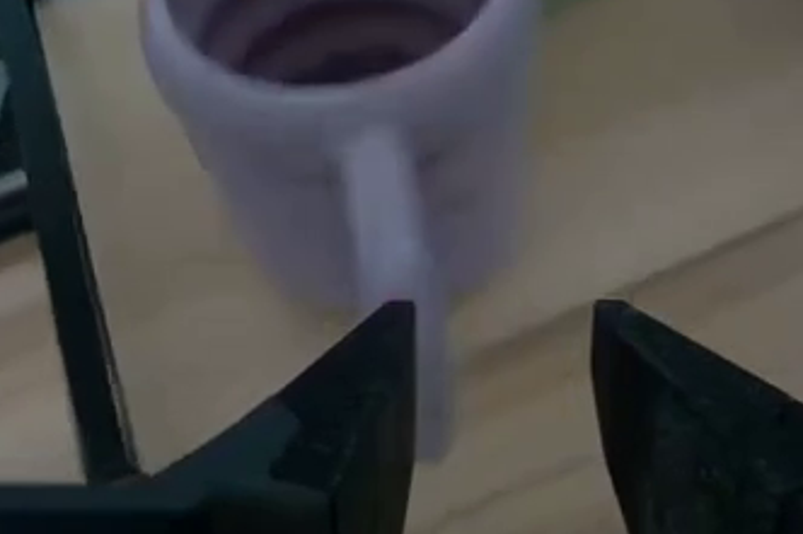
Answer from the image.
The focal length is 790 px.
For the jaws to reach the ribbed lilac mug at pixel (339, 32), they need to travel 3.7 centimetres to the left, 2.9 centimetres up and 10.7 centimetres forward.
